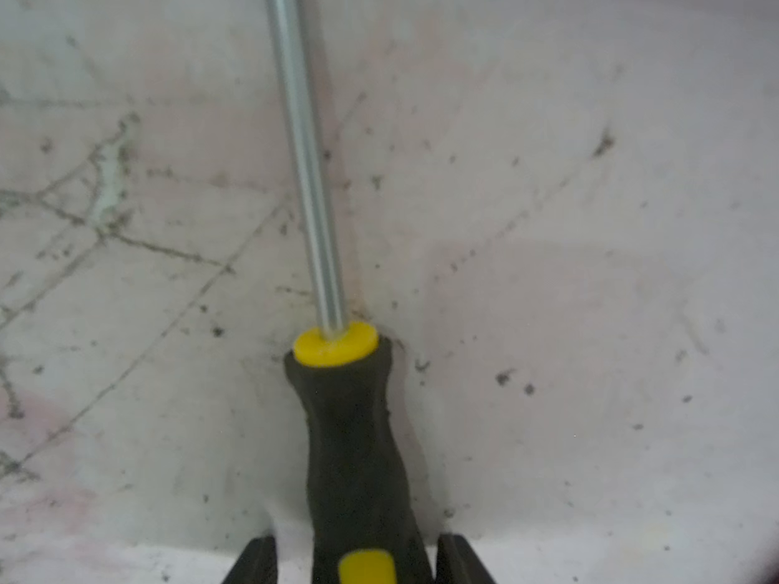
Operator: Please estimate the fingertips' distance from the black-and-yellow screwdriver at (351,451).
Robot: 1.4 inches.
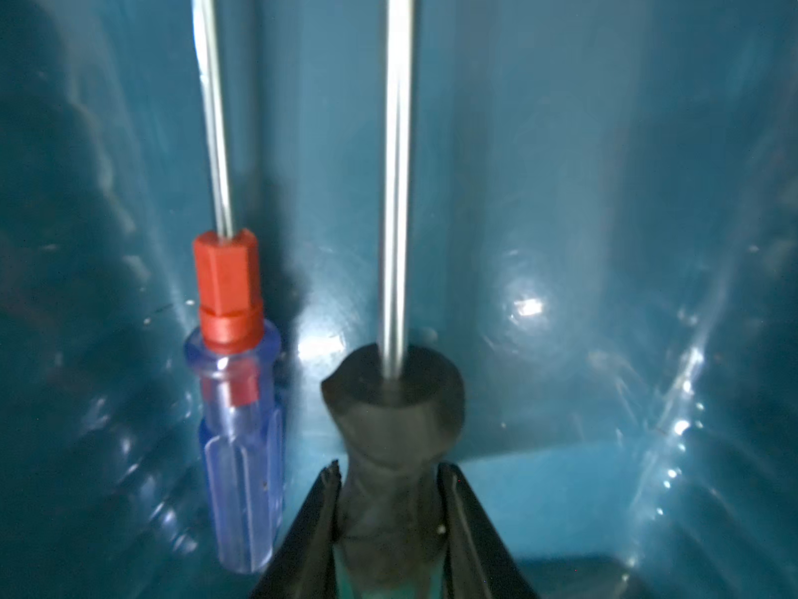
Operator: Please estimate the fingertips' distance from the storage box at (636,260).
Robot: 3.3 inches.
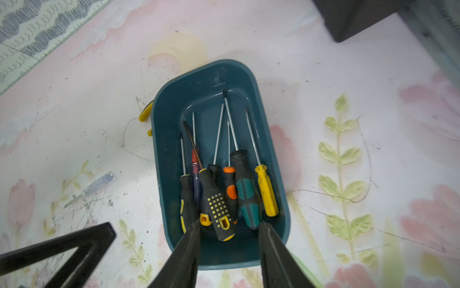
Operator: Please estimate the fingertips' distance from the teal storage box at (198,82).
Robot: 8.6 inches.
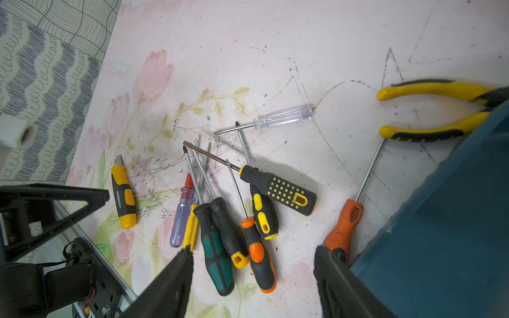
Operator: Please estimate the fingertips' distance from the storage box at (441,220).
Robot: 7.2 inches.
